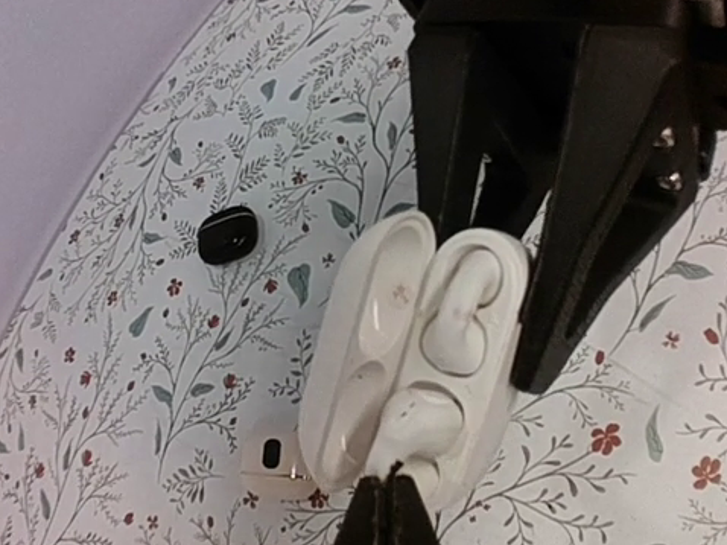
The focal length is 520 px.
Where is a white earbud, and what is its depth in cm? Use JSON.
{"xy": [455, 349], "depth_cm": 10.5}
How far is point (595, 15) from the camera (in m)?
0.098
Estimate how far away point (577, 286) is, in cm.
10.3
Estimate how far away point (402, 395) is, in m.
0.108
